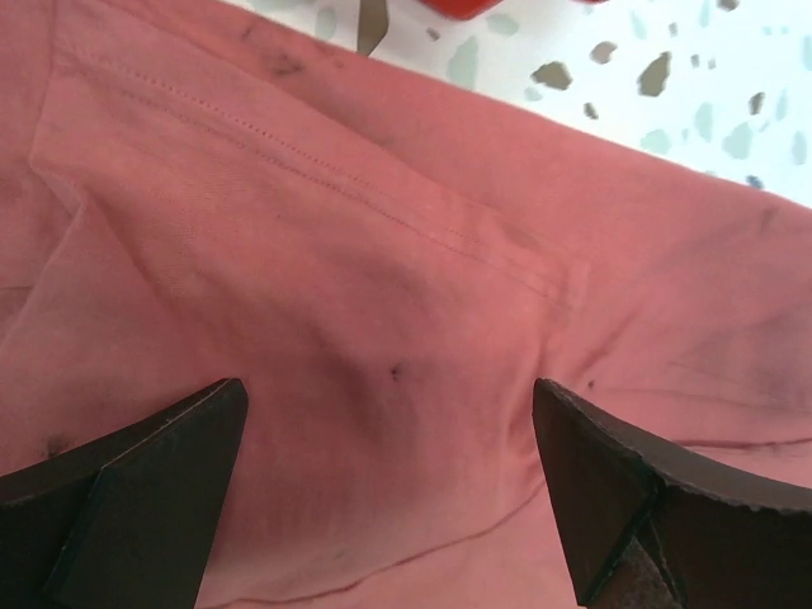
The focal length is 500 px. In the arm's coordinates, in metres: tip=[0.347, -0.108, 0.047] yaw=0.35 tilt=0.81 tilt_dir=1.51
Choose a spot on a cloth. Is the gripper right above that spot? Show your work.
Cloth: at (237, 197)
Where the gripper would land: (362, 372)
Offset right in the image ≈ -0.039 m
Offset up in the image ≈ 0.057 m
Image right, in the arm's axes = (cos(yaw), sin(yaw)) = (cos(0.35), sin(0.35)) = (0.939, 0.343)
Image up, in the arm's axes = (-sin(yaw), cos(yaw)) = (-0.343, 0.939)
Move = offset right * image right + offset up * image up = -0.039 * (0.939, 0.343) + 0.057 * (-0.343, 0.939) = (-0.056, 0.040) m
Goal = tip + move = (0.347, -0.108) + (-0.056, 0.040) = (0.291, -0.068) m
Length of the move = sqrt((-0.056)^2 + 0.040^2) = 0.069 m
Lined up (within 0.02 m)? 0.069 >= 0.02, so no
